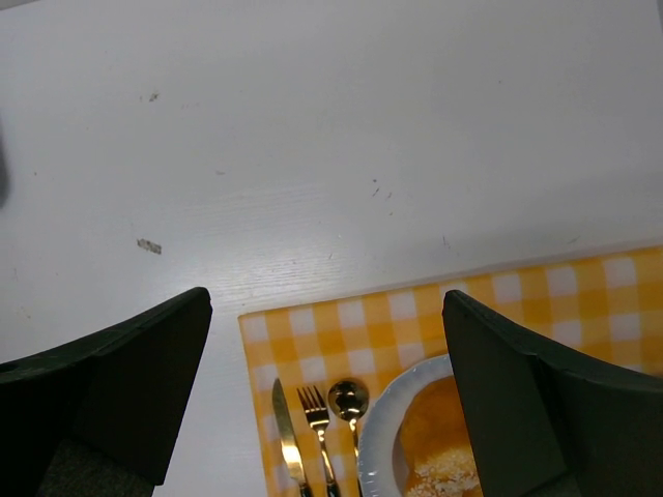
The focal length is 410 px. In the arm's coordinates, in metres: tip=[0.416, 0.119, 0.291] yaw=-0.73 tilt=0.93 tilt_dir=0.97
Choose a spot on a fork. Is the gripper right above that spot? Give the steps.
Fork: at (312, 401)
Spot straight below the gripper: (380, 276)
Gap right in the picture ≈ -0.069 m
Gap up in the picture ≈ -0.127 m
Picture right, in the arm's axes = (cos(yaw), sin(yaw)) = (cos(-0.73), sin(-0.73)) = (0.745, -0.667)
Picture up, in the arm's axes = (-sin(yaw), cos(yaw)) = (0.667, 0.745)
Move = gap right × picture right + gap up × picture up = -0.069 × (0.745, -0.667) + (-0.127) × (0.667, 0.745) = (-0.136, -0.049) m
New position = tip + move = (0.416, 0.119) + (-0.136, -0.049) = (0.280, 0.070) m
Distance to move = √((-0.136)² + (-0.049)²) = 0.145 m
Lined up (within 0.02 m)? 0.145 ≥ 0.02, so no
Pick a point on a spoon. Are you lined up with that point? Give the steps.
Spoon: at (348, 393)
Spot straight below the gripper: (380, 276)
Gap right in the picture ≈ -0.031 m
Gap up in the picture ≈ -0.116 m
Picture right, in the arm's axes = (cos(yaw), sin(yaw)) = (cos(-0.73), sin(-0.73)) = (0.745, -0.667)
Picture up, in the arm's axes = (-sin(yaw), cos(yaw)) = (0.667, 0.745)
Move = gap right × picture right + gap up × picture up = -0.031 × (0.745, -0.667) + (-0.116) × (0.667, 0.745) = (-0.100, -0.066) m
New position = tip + move = (0.416, 0.119) + (-0.100, -0.066) = (0.316, 0.053) m
Distance to move = √((-0.100)² + (-0.066)²) = 0.120 m
Lined up (within 0.02 m)? 0.120 ≥ 0.02, so no
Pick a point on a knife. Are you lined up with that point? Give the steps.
Knife: at (286, 432)
Spot straight below the gripper: (380, 276)
Gap right in the picture ≈ -0.096 m
Gap up in the picture ≈ -0.161 m
Picture right, in the arm's axes = (cos(yaw), sin(yaw)) = (cos(-0.73), sin(-0.73)) = (0.745, -0.667)
Picture up, in the arm's axes = (-sin(yaw), cos(yaw)) = (0.667, 0.745)
Move = gap right × picture right + gap up × picture up = -0.096 × (0.745, -0.667) + (-0.161) × (0.667, 0.745) = (-0.179, -0.056) m
New position = tip + move = (0.416, 0.119) + (-0.179, -0.056) = (0.237, 0.063) m
Distance to move = √((-0.179)² + (-0.056)²) = 0.188 m
Lined up (within 0.02 m)? 0.188 ≥ 0.02, so no
